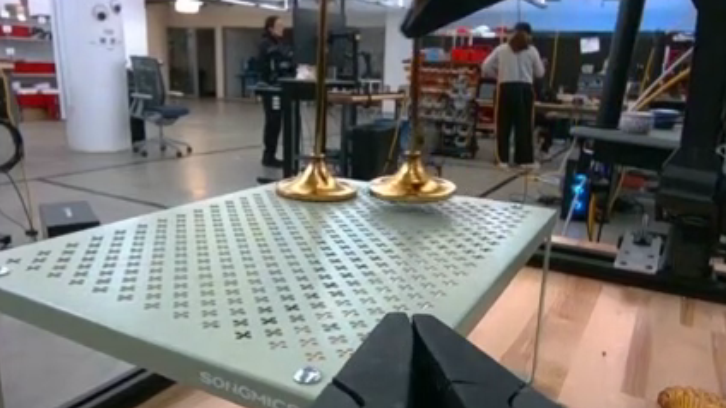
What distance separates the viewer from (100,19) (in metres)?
4.149

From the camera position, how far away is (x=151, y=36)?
191.80 inches

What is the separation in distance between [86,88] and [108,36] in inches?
16.50

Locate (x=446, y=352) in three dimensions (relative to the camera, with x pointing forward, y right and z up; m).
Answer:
(0.085, 0.013, -0.023)

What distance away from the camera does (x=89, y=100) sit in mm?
4208

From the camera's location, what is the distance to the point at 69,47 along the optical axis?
4.105 m

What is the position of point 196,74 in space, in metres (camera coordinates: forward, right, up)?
(4.916, -1.464, 1.122)

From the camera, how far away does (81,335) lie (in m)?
0.247

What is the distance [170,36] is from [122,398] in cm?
499.4

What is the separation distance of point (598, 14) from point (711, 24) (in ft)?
13.022

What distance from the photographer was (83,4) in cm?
408.8

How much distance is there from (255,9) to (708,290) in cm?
465.2

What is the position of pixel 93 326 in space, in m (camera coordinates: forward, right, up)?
(0.243, -0.121, -0.055)

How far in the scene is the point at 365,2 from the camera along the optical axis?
4410mm

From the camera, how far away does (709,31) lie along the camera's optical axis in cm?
58.1

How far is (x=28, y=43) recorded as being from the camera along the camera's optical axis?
4554 millimetres
